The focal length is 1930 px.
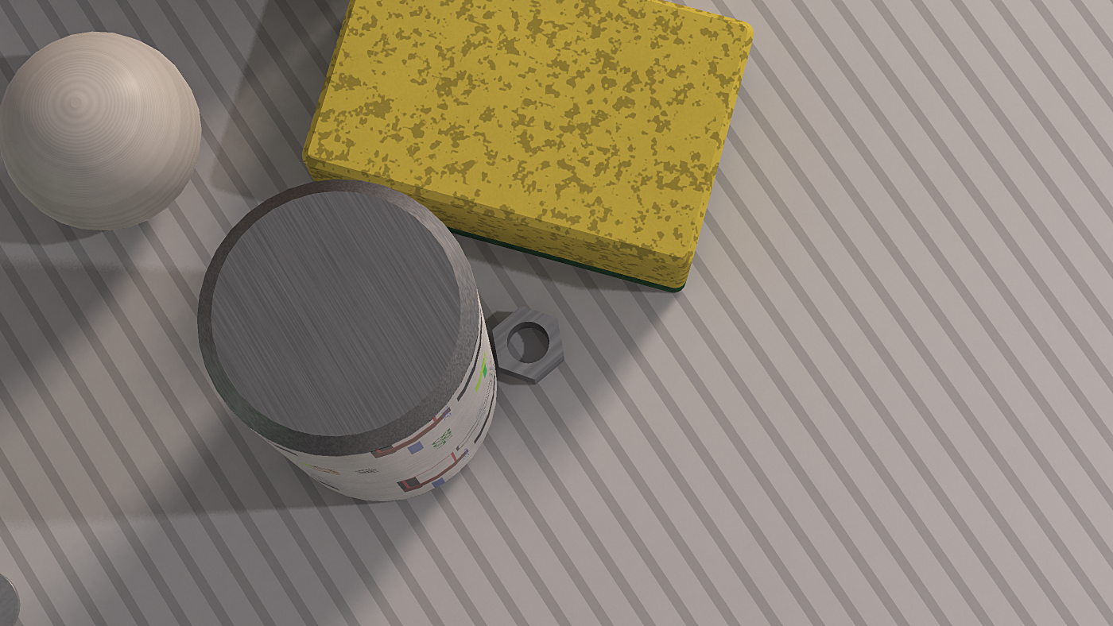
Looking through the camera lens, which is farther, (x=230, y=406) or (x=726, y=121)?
(x=726, y=121)

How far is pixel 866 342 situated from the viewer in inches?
22.40

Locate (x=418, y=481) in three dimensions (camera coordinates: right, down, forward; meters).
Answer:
(-0.038, 0.046, 0.526)

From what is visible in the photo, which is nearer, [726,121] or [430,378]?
[430,378]

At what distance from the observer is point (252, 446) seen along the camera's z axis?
22.22 inches

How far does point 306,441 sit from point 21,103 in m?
0.153

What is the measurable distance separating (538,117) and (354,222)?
10.5cm

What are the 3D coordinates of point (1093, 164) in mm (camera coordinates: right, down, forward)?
(161, -44, 579)

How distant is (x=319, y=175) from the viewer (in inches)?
21.59

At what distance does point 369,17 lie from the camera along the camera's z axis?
1.795 ft

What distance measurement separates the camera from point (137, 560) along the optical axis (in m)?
0.558

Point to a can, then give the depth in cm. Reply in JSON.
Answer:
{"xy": [350, 338], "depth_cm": 44.6}

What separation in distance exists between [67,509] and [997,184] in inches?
11.46

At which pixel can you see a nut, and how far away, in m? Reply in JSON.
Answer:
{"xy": [524, 322], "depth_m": 0.561}

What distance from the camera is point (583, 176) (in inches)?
21.18

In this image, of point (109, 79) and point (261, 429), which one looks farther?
point (109, 79)

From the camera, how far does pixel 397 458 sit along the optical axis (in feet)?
1.543

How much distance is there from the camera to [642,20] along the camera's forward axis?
54.6 cm

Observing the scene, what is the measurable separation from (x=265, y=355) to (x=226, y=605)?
0.136 metres
